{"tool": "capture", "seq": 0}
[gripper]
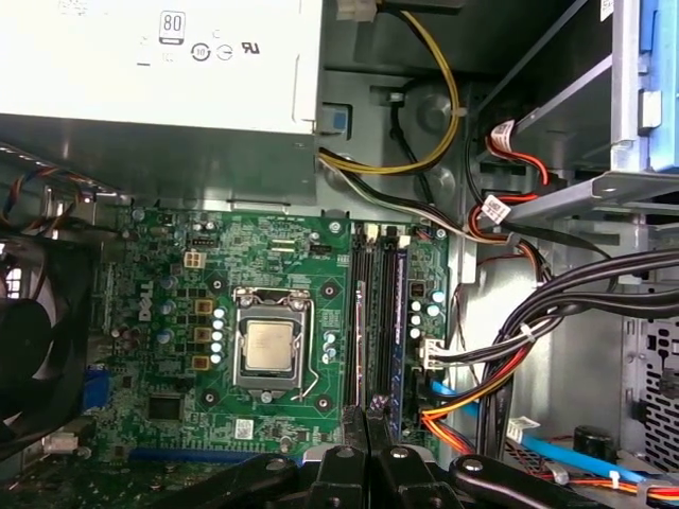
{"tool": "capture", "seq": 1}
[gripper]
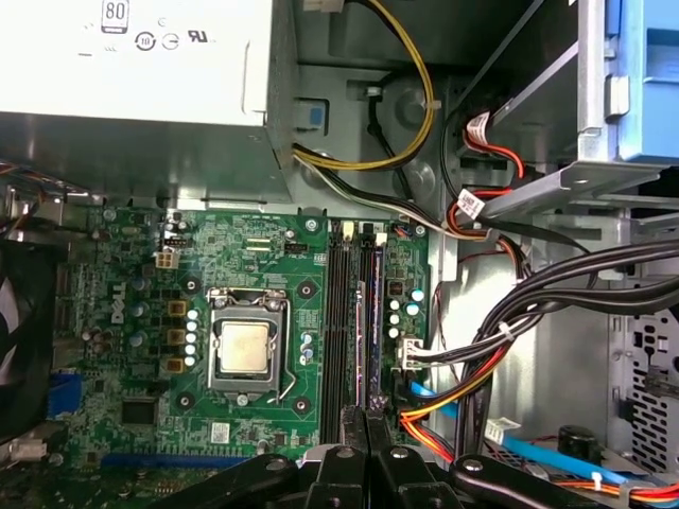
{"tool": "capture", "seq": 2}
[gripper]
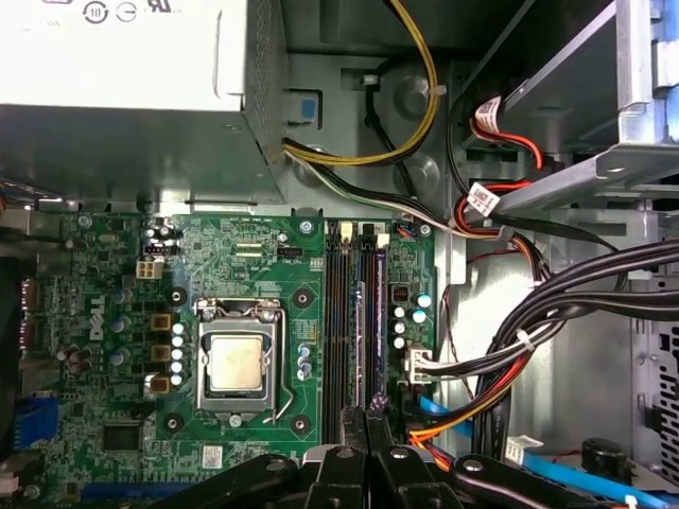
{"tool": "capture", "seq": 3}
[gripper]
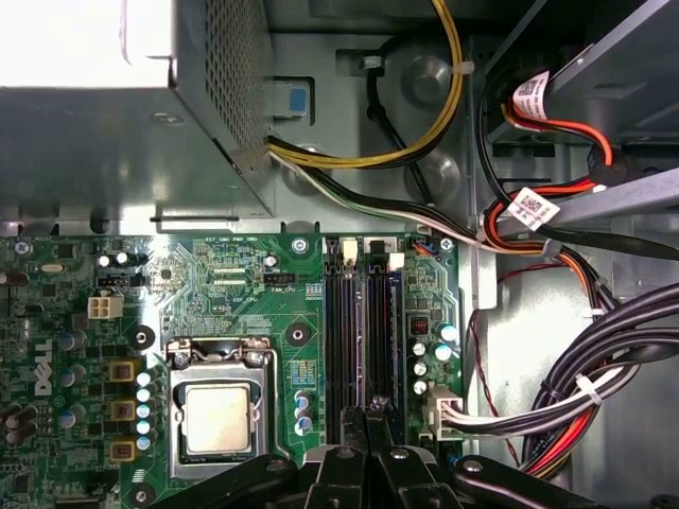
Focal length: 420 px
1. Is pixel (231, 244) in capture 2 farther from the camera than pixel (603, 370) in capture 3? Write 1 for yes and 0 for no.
1
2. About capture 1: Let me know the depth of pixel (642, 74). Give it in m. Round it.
0.13 m
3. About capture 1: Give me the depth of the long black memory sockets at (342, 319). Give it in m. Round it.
0.27 m
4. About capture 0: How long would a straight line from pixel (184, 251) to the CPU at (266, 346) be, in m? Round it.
0.08 m
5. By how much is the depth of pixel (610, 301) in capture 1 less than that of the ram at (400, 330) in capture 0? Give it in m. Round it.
0.07 m
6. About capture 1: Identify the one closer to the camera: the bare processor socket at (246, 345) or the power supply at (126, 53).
The power supply
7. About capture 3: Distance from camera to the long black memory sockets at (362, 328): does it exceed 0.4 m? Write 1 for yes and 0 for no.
0
